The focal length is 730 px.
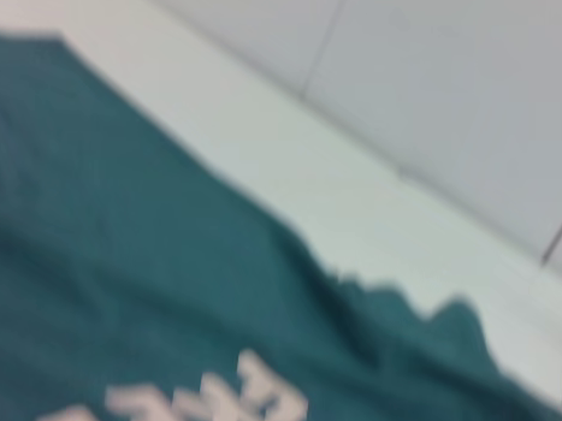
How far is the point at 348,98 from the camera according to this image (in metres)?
0.953

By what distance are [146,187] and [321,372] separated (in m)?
0.204

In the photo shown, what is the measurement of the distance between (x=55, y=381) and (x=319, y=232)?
32.5cm

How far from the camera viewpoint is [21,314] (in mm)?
347

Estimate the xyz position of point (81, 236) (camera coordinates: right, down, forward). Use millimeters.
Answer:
(-117, 15, 430)

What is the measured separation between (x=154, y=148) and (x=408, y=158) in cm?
39.7

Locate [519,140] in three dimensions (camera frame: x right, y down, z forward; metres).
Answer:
(0.268, -0.079, 0.829)

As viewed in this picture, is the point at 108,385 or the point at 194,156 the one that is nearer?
the point at 108,385

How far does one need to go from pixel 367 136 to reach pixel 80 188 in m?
0.516

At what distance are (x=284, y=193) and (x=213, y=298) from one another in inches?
9.53

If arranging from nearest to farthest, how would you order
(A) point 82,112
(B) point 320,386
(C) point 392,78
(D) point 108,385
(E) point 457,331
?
(D) point 108,385 → (B) point 320,386 → (E) point 457,331 → (A) point 82,112 → (C) point 392,78

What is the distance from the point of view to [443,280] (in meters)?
0.638

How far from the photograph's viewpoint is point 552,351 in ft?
1.974

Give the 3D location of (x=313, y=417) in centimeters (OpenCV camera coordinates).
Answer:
(1.7, 10.8, 37.7)

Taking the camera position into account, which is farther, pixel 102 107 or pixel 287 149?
pixel 287 149

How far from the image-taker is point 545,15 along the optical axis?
0.805 m

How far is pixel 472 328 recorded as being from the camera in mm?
521

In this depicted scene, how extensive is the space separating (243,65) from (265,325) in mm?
661

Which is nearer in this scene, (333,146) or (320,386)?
(320,386)

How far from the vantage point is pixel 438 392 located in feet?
1.441

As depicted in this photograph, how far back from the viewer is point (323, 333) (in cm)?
45.0

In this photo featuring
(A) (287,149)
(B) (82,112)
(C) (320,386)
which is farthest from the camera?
(A) (287,149)

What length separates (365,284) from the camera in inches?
21.35
